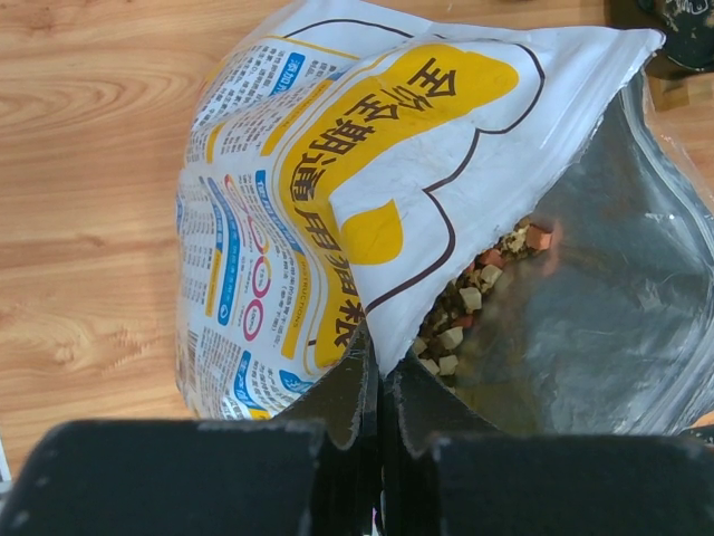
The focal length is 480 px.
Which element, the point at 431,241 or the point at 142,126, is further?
the point at 142,126

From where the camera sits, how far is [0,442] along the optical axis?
0.430m

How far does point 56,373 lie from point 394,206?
1.348ft

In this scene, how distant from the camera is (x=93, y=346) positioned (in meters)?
0.418

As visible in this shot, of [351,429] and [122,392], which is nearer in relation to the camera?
[351,429]

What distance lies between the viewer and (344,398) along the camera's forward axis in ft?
0.291

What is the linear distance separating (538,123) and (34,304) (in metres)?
0.428

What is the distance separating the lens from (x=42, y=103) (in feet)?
1.269

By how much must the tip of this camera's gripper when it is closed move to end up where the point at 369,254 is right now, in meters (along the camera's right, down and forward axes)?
(-0.004, -0.022, -0.030)

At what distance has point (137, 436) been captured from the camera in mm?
34

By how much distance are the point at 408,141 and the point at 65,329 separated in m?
0.391

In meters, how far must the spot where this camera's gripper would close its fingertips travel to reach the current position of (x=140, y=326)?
0.331

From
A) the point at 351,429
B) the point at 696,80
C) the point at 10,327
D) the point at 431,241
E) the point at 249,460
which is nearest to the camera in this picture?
the point at 249,460

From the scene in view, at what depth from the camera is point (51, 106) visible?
38.7 centimetres

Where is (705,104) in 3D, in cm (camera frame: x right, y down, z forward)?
(31.2, -14.7, 41.0)

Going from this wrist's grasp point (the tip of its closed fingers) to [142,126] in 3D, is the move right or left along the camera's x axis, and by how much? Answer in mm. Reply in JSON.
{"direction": "left", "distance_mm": 178}

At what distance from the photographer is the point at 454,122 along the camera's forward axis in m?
0.135

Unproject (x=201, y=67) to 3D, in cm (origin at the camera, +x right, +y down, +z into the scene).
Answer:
(-12.2, -15.8, 38.8)

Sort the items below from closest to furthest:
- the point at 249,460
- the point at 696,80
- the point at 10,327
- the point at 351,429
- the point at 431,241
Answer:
the point at 249,460
the point at 351,429
the point at 431,241
the point at 696,80
the point at 10,327

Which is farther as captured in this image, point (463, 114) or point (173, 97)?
point (173, 97)

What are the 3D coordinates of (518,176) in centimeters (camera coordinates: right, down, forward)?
(4.3, -2.4, 12.5)

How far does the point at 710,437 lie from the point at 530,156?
50.6cm

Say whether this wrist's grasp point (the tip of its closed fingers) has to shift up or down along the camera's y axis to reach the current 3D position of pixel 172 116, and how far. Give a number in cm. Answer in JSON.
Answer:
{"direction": "up", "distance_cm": 13.9}

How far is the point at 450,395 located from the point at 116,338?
1.301ft

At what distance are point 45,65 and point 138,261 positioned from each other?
0.164 meters

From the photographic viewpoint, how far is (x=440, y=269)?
0.379 feet

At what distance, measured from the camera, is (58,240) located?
40.3 cm
